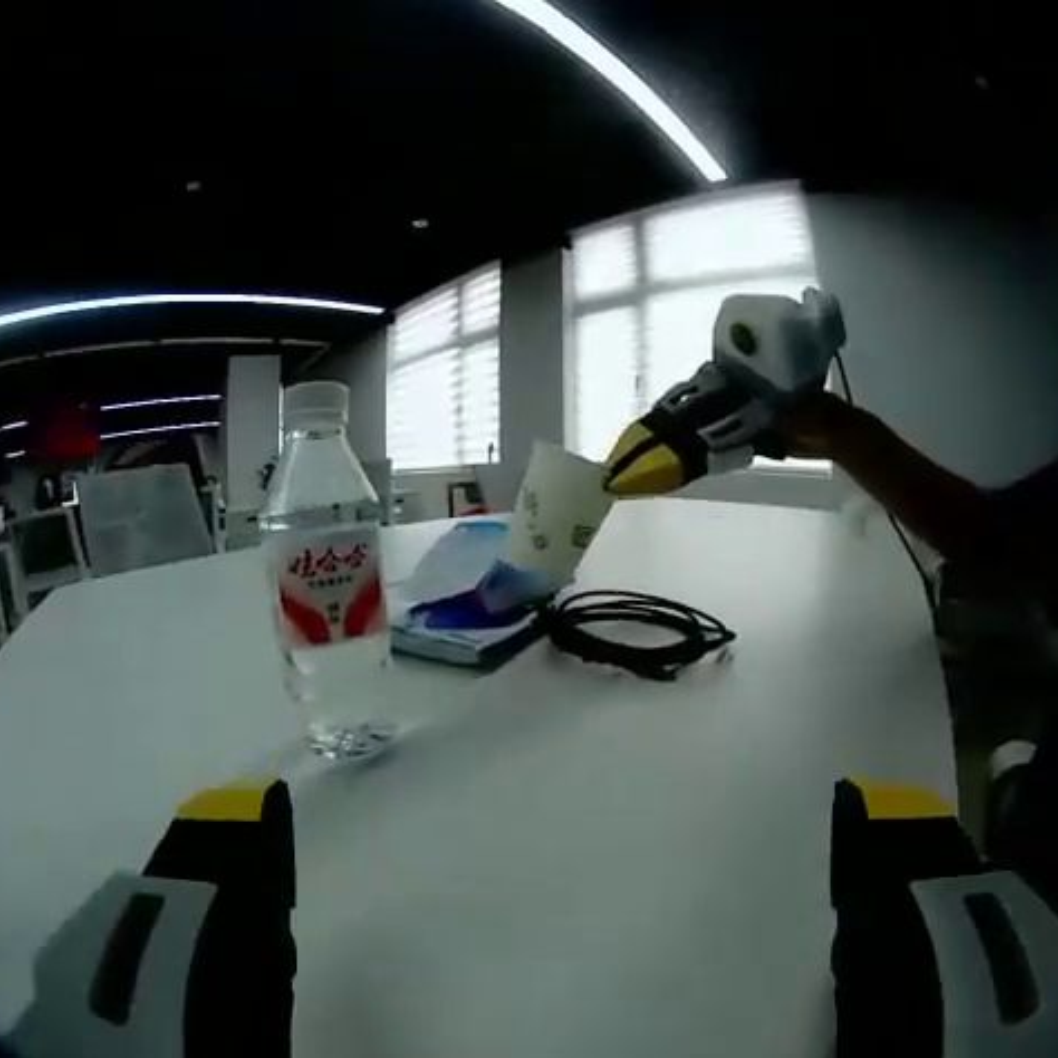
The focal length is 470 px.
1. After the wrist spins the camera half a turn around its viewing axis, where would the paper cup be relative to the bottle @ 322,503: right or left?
left
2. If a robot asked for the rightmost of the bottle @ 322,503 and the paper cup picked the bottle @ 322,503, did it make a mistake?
yes
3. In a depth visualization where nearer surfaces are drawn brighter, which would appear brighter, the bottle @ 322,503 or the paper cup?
the bottle
